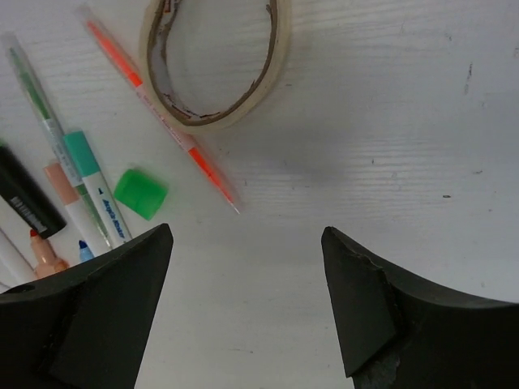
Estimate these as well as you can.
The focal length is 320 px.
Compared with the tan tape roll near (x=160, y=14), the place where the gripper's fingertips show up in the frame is lower.
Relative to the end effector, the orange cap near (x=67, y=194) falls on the left.
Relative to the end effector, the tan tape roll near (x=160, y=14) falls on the left.
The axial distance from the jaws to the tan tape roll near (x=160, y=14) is 10.0 cm.
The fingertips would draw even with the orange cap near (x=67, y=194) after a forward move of 6.7 cm.
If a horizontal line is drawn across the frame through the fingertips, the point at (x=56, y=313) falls below it.
